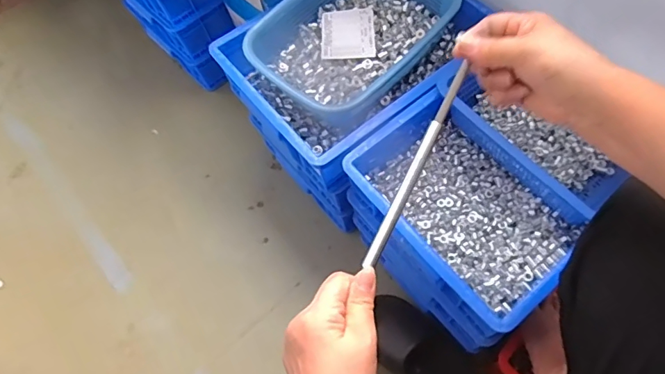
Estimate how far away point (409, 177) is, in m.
0.386
